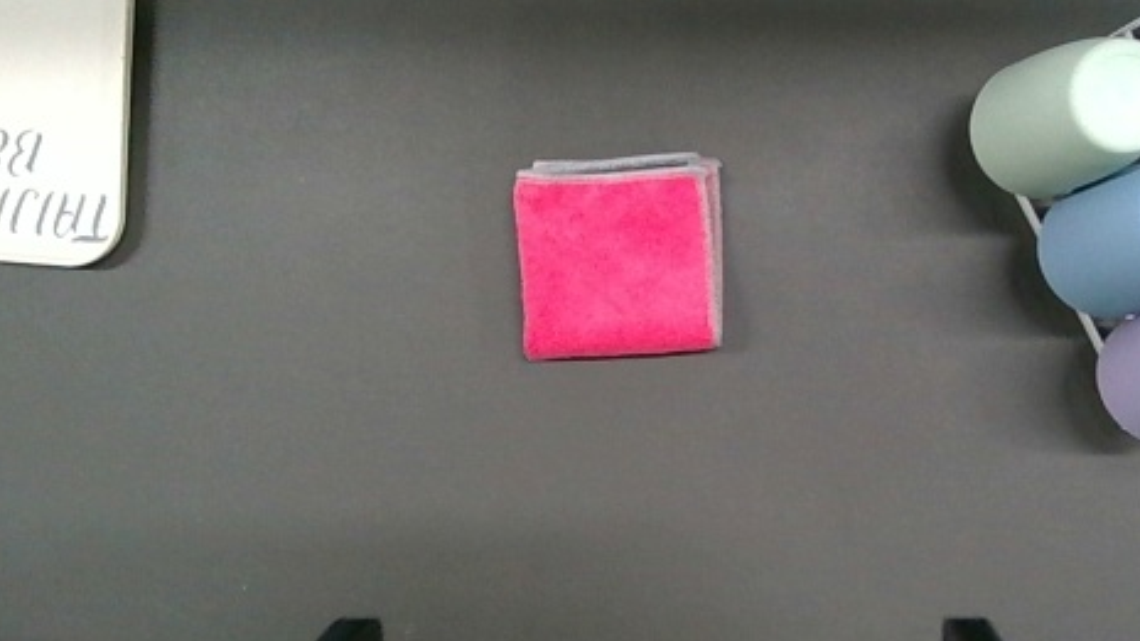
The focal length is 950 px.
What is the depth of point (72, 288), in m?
0.613
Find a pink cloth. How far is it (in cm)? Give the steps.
Pixel: (622, 256)
Edges: (520, 262), (721, 252)
Size in the image = √((721 - 520)² + (262 - 252)²) = 201 px
Physical size ≈ 12.3 cm
Depth = focal length × physical size / size in the image = 950 × 12.3 / 201 = 58.1 cm
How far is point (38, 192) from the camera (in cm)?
60.8
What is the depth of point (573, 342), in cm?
58.6
